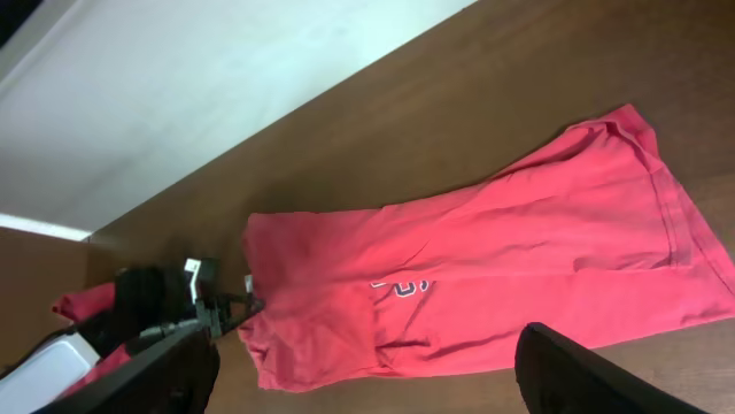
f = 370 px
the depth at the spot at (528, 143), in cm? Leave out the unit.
52.7

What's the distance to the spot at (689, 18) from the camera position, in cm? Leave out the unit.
47.0

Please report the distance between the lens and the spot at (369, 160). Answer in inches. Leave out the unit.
25.9

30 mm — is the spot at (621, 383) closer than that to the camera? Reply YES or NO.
NO

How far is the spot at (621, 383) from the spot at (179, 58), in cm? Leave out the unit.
72.4

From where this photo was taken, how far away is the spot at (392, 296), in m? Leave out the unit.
0.558

